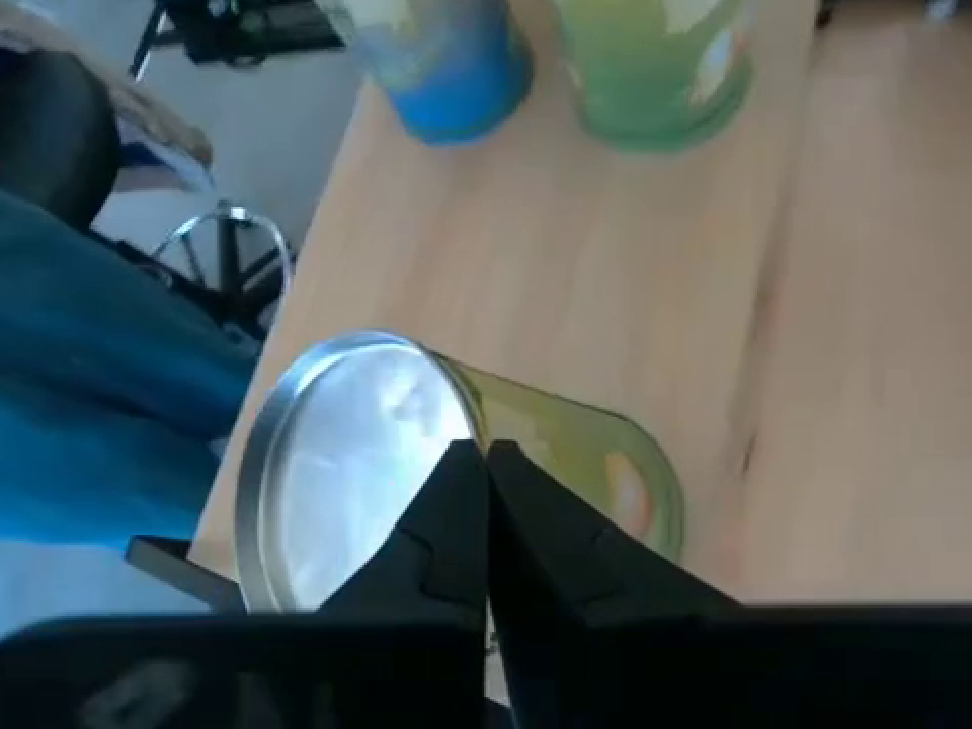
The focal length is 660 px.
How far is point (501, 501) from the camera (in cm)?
8.2
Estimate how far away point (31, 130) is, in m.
0.932
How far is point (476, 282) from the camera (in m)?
0.270
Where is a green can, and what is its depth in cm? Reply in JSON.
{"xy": [657, 51], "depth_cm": 21.1}
